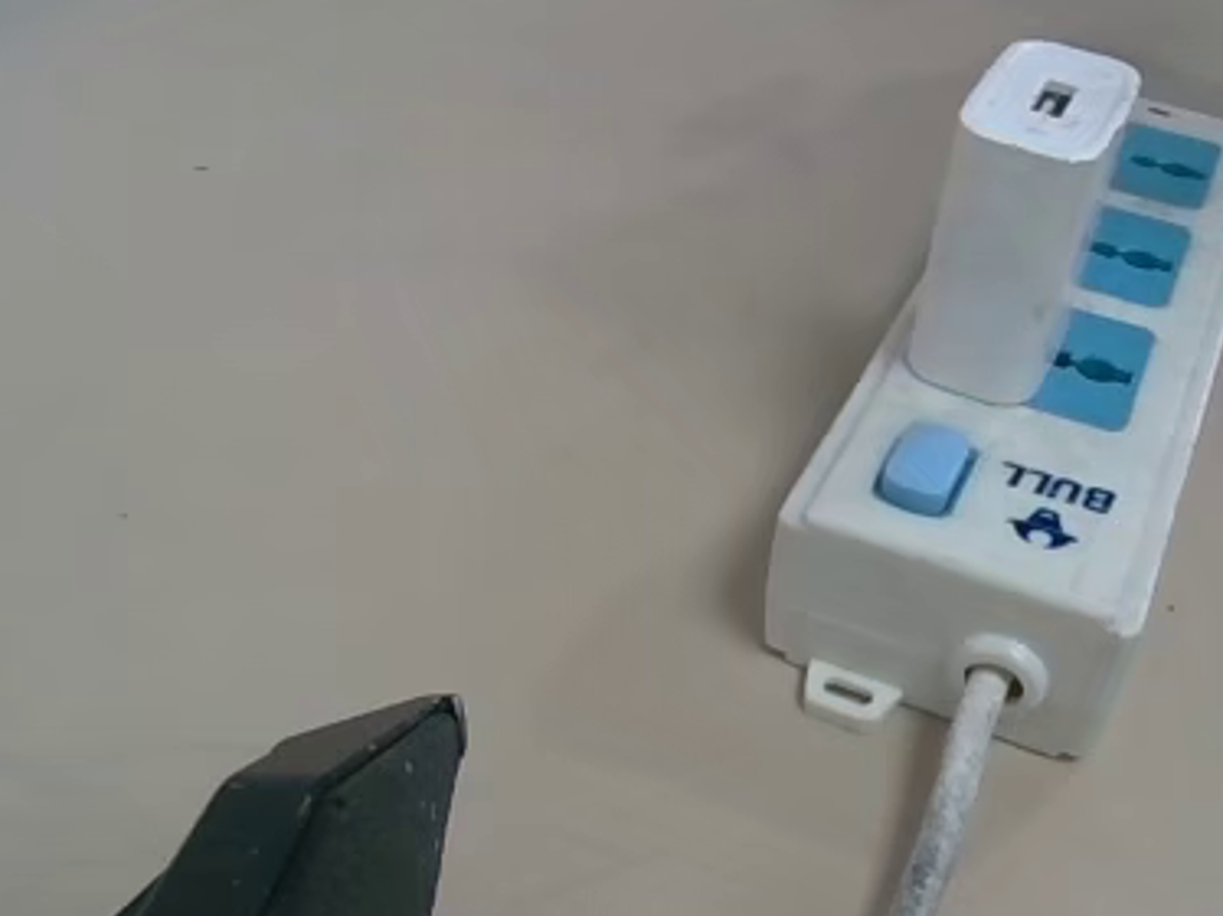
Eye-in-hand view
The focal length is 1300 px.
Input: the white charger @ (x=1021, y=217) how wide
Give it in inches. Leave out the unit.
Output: 0.9
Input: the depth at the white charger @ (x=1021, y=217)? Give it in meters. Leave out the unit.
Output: 0.182
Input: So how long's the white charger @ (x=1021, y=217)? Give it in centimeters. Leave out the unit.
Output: 5.3
